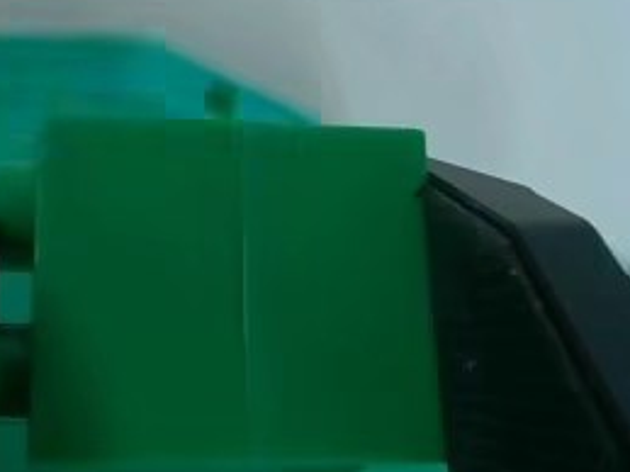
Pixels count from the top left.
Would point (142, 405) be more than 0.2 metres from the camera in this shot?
no
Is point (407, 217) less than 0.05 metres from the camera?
no
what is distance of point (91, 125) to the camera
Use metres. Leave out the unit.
0.088
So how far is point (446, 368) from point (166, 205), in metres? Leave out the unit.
0.029
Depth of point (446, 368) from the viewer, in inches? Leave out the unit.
3.6
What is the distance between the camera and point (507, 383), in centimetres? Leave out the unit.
7.8
